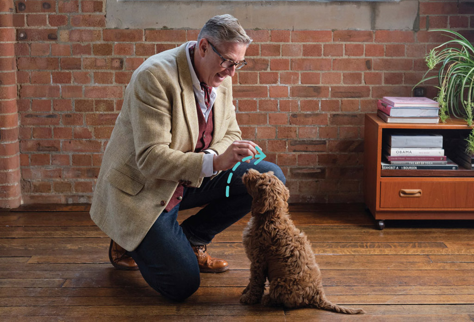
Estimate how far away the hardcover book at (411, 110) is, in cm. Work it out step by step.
Edge pixels: (377, 107), (438, 115)
True size: about 34.2 cm
Size in pixels = sqrt((438 - 377)^2 + (115 - 107)^2) = 62 px
Focal length: about 520 px
Depth = focal length * true size / size in pixels = 520 * 34.2 / 62 = 286.8 cm
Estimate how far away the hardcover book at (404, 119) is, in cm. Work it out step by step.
Edge pixels: (376, 114), (439, 122)
True size: about 34.7 cm
Size in pixels = sqrt((439 - 376)^2 + (122 - 114)^2) = 64 px
Depth = focal length * true size / size in pixels = 520 * 34.7 / 64 = 281.9 cm
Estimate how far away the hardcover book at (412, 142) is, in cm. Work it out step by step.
Edge pixels: (388, 141), (442, 141)
True size: about 30.5 cm
Size in pixels = 442 - 388 = 54 px
Depth = focal length * true size / size in pixels = 520 * 30.5 / 54 = 293.7 cm
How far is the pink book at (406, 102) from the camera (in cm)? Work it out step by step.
Edge pixels: (382, 101), (438, 102)
True size: about 30.5 cm
Size in pixels = sqrt((438 - 382)^2 + (102 - 101)^2) = 56 px
Depth = focal length * true size / size in pixels = 520 * 30.5 / 56 = 283.2 cm
